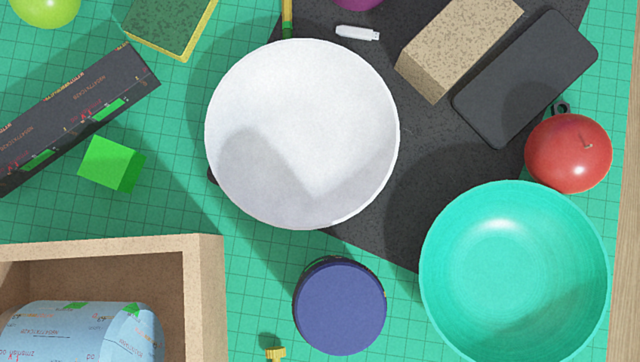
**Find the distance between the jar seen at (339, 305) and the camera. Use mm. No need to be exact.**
396

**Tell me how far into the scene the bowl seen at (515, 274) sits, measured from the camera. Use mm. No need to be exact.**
545

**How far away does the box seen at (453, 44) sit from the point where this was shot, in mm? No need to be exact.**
515

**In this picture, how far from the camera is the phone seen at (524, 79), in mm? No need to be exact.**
563

